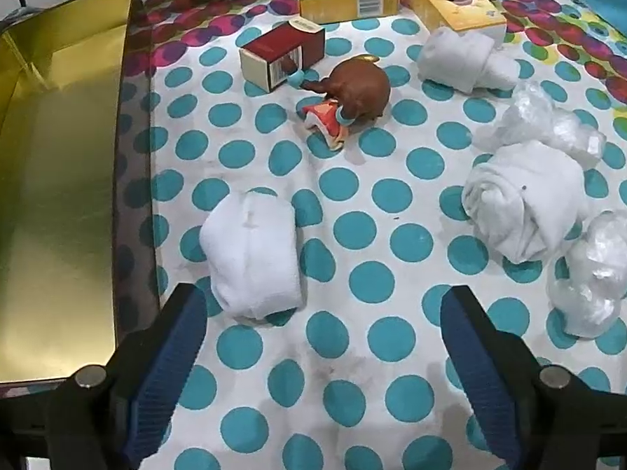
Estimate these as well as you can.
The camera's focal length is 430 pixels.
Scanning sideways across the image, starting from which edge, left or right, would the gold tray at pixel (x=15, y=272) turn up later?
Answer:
Right.
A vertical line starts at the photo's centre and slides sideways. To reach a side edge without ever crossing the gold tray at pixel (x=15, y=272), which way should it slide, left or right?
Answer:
Right.
